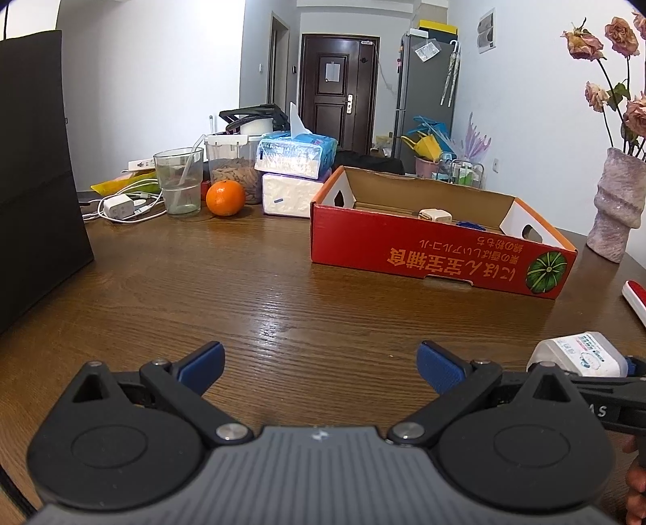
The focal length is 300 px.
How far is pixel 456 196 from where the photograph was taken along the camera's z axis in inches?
19.04

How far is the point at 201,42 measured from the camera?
202.4cm

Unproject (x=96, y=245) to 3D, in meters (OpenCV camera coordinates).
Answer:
(-0.342, -0.036, 0.365)

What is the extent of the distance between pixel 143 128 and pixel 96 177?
1.053m

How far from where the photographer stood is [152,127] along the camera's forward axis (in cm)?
248.5

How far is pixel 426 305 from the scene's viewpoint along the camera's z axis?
11.39 inches

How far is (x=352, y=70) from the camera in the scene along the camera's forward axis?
3.843 m

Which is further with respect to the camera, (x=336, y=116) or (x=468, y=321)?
(x=336, y=116)

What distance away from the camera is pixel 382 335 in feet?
0.819

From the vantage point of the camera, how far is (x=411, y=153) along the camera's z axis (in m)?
2.734

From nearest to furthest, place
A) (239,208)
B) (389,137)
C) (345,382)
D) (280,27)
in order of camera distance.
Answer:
(345,382)
(239,208)
(280,27)
(389,137)

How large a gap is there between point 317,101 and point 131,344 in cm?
477.6

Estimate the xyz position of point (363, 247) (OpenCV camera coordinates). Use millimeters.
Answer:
(45, -24, 324)

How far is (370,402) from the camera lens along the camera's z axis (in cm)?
19.1

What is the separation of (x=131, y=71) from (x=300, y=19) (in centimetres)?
273.1

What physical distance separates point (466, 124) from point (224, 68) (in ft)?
7.159

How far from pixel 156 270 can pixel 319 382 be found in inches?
9.24

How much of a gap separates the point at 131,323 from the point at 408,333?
254mm

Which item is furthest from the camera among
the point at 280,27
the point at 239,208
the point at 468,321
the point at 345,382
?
the point at 280,27

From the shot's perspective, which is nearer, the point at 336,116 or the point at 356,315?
the point at 356,315

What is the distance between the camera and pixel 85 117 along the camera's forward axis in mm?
2451

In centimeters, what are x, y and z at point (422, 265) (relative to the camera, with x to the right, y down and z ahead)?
(11.1, -0.4, 32.1)

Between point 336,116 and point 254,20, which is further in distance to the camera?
point 336,116
